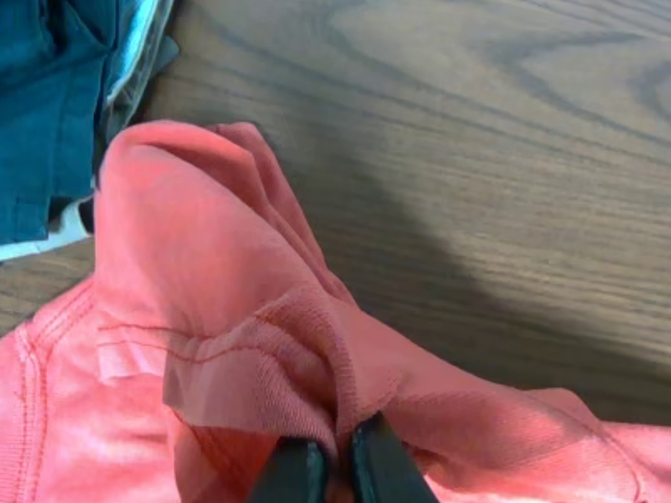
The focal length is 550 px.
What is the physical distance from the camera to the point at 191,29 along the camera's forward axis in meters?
0.280

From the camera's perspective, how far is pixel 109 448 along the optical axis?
0.706 ft

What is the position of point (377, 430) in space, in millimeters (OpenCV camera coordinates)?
(6, 26, 81)

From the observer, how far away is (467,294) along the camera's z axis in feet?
0.875

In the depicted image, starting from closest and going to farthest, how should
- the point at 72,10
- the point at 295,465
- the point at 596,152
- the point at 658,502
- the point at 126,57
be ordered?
the point at 295,465
the point at 72,10
the point at 126,57
the point at 658,502
the point at 596,152

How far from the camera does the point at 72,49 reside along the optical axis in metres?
0.188

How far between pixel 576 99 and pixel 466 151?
8.3 cm

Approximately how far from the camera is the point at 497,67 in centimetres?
30.9

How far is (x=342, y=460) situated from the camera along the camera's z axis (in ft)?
0.277

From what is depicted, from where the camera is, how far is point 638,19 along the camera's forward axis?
13.43 inches

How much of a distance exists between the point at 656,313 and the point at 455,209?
11.9cm

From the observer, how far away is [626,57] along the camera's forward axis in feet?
1.083

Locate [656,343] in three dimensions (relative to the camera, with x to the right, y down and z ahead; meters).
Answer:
(0.165, 0.047, 0.277)

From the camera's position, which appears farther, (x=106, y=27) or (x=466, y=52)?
(x=466, y=52)

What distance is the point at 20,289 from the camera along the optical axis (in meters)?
0.230

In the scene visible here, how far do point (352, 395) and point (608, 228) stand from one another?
25.0 centimetres

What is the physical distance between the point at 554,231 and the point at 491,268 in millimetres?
44

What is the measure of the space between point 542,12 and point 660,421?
24.1 cm

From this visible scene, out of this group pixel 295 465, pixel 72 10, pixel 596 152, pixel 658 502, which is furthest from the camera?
pixel 596 152

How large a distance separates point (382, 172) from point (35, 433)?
19.1 centimetres

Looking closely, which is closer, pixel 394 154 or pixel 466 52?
pixel 394 154

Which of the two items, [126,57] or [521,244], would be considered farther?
[521,244]

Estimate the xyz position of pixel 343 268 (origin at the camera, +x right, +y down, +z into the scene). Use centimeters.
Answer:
(0.4, 0.8, 25.9)
